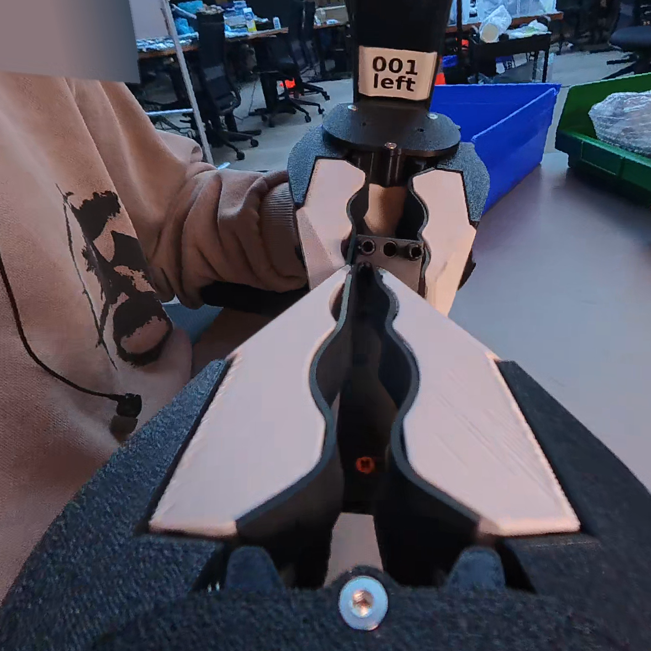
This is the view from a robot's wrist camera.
Tell which is farther away: the point at x=593, y=249 or the point at x=642, y=549.
the point at x=593, y=249
From where the camera is, is the point at x=561, y=507 the more distant one compared to the green bin seen at x=641, y=152? True or false?
false
What distance is the blue bin seen at x=503, y=123 from the camera at?
0.438 m
Depth check: which is nearer the camera, the point at x=287, y=215 or the point at x=100, y=512?
the point at x=100, y=512
I want the depth gap: how far behind the point at x=397, y=216 is the point at x=585, y=89?
0.305 m
